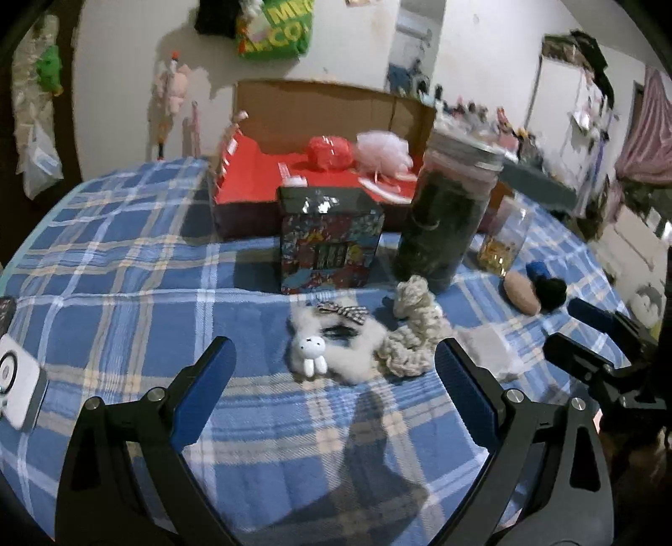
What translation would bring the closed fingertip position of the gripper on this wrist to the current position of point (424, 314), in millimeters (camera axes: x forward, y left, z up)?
(15, -54, 7)

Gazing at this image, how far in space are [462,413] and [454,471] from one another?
0.207 feet

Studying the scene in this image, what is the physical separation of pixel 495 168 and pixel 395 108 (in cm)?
35.6

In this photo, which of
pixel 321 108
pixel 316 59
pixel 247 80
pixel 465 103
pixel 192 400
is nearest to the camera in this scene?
pixel 192 400

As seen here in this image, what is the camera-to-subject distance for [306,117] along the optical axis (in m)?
0.39

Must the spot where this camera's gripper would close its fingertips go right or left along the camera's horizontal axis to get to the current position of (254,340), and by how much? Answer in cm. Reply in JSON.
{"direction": "left", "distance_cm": 4.9}

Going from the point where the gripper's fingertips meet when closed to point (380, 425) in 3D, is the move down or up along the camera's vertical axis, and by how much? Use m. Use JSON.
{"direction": "down", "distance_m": 0.050}

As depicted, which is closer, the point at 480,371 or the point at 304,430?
the point at 480,371

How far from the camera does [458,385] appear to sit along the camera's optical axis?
0.276 feet

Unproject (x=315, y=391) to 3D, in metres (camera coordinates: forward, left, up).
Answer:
(0.132, 0.010, -0.068)

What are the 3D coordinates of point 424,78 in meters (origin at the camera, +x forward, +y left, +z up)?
(1.126, -0.517, 1.082)

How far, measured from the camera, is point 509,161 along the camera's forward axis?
34.70 inches

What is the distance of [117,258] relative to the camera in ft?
0.59

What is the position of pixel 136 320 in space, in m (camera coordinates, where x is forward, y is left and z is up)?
(0.139, 0.137, -0.036)

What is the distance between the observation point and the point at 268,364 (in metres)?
0.14

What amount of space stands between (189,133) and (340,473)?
1400 millimetres

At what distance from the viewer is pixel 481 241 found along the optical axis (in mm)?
294

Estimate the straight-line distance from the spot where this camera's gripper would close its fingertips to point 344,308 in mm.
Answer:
37

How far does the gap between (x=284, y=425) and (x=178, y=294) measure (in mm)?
116

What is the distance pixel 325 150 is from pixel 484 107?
149.0 cm

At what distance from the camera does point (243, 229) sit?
217 mm

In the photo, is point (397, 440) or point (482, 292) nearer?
point (397, 440)

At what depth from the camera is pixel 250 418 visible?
0.371 feet

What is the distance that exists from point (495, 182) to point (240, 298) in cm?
19.7

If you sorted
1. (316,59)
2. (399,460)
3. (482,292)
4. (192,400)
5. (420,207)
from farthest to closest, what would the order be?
(316,59) → (482,292) → (420,207) → (399,460) → (192,400)

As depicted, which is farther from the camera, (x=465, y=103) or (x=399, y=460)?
(x=465, y=103)

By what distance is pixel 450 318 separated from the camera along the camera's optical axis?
188 mm
